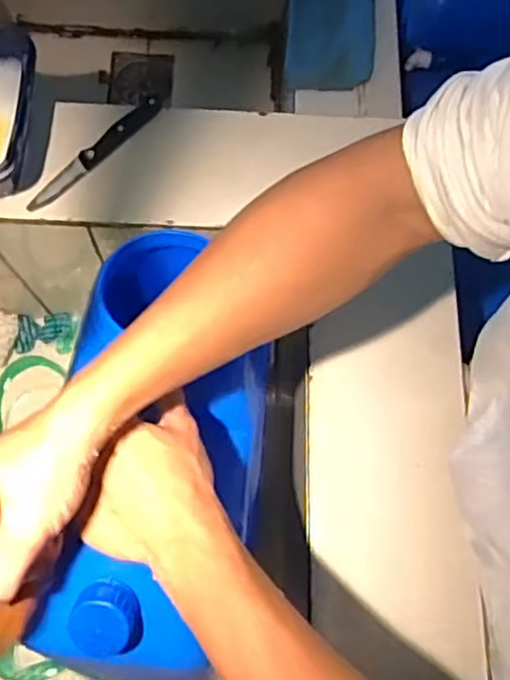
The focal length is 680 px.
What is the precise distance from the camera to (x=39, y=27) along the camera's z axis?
1132 millimetres

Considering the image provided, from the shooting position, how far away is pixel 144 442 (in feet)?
1.40

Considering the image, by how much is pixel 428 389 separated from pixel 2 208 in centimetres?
45.0

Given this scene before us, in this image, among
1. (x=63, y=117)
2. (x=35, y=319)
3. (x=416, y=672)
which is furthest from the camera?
(x=35, y=319)

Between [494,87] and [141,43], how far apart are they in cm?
97.2

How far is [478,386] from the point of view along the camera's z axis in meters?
0.56

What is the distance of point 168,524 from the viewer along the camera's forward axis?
40.3 centimetres

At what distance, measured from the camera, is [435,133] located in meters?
0.34

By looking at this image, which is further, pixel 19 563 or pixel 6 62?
pixel 6 62

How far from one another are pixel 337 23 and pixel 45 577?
2.647 ft

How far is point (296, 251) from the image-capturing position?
1.225 feet

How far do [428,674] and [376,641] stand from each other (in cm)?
4.6

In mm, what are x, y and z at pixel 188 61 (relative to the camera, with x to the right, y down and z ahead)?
(-118, -498, 1163)

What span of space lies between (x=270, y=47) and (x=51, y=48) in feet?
1.28

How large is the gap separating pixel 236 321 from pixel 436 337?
31.2cm

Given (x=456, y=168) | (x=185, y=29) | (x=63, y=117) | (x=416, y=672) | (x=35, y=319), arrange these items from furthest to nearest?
(x=185, y=29) > (x=35, y=319) > (x=63, y=117) > (x=416, y=672) > (x=456, y=168)

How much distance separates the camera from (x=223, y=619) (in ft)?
1.22

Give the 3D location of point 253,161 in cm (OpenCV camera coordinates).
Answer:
(-0.2, -18.0, 66.8)

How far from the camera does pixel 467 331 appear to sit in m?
0.65

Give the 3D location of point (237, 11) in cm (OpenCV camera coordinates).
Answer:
(-2.9, -56.7, 112.2)

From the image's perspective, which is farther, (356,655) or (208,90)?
(208,90)

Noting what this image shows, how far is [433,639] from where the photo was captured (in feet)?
1.92
